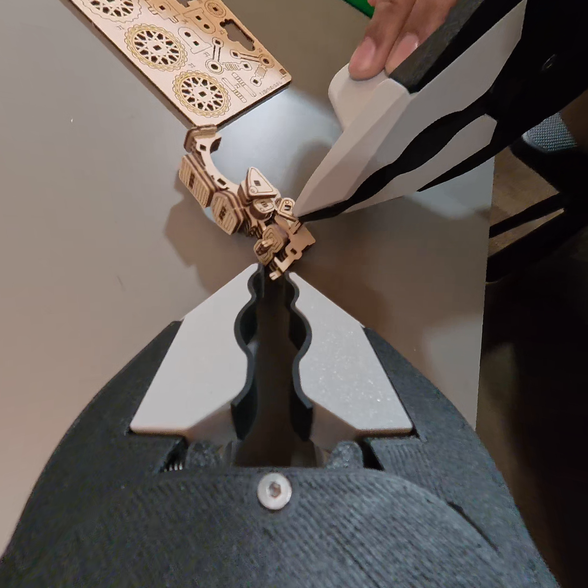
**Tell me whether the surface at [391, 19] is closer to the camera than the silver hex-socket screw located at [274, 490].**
no

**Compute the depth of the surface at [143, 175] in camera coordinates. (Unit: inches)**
5.8 inches

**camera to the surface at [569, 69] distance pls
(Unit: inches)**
4.9 inches

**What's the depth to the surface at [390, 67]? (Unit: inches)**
4.9 inches

